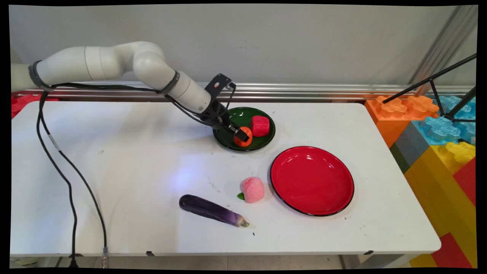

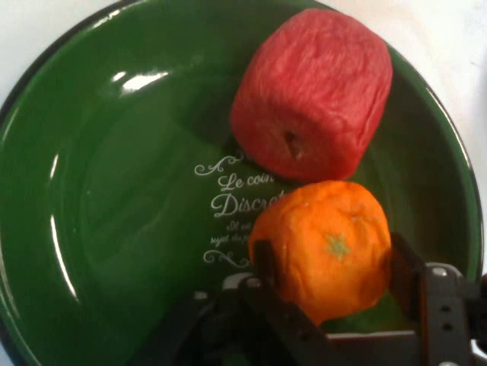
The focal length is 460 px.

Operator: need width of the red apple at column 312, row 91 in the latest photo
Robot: About 2.4 inches
